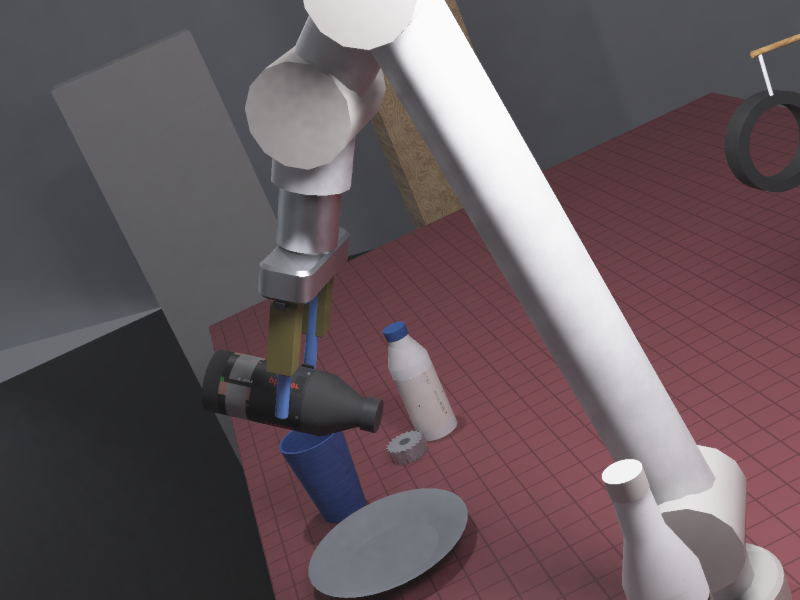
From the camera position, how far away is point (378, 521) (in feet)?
4.50

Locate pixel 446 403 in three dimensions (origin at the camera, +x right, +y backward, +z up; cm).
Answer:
(6.0, -152.2, -13.3)

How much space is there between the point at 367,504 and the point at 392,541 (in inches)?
4.50

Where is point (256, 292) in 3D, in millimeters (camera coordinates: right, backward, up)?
(-406, -3339, 21)

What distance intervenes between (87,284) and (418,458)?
180.12 inches

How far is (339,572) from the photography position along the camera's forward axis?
130.8 cm

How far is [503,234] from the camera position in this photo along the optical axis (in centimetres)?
88.3

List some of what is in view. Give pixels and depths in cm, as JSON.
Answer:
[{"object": "bottle", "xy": [418, 384], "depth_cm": 149.4}, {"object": "gear", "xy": [407, 447], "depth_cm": 149.1}]

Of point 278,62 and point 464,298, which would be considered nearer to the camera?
point 278,62

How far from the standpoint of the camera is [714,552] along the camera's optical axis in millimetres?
942

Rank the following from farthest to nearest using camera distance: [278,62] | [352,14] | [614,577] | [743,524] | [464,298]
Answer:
[464,298] → [614,577] → [743,524] → [278,62] → [352,14]

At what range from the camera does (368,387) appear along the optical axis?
5.766 ft

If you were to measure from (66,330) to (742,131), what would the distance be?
5.22 meters

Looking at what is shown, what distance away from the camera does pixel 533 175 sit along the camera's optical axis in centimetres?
87.8

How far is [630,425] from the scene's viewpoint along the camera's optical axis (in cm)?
92.8

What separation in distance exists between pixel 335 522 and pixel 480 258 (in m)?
0.77

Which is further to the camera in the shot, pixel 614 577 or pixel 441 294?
pixel 441 294

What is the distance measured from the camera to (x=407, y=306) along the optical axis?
2.00 meters
